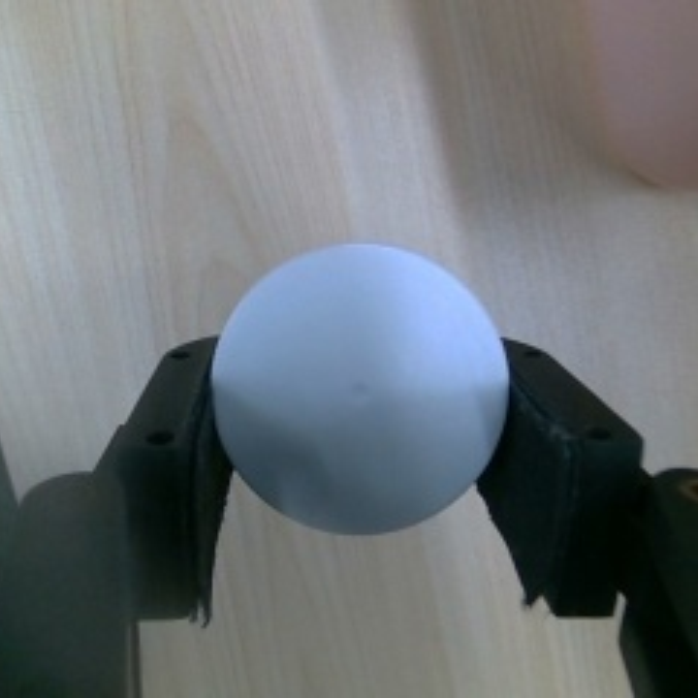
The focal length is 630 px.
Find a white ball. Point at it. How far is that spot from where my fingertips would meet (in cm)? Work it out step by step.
Where the fingertips would meet: at (342, 385), depth ≈ 11.2 cm
White ball: at (359, 364), depth ≈ 8.2 cm
Forward = object depth - fingertip depth = 8.2 - 11.2 = -3.0 cm
Right of the fingertips ≈ 0.0 cm
Down from the fingertips ≈ -0.4 cm
Straight-line distance = √(forward² + right² + down²) = √((-3.0)² + 0.0² + (-0.4)²) = 3.0 cm
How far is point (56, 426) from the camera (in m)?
0.176
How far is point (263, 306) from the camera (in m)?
0.086
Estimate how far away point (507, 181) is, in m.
0.156
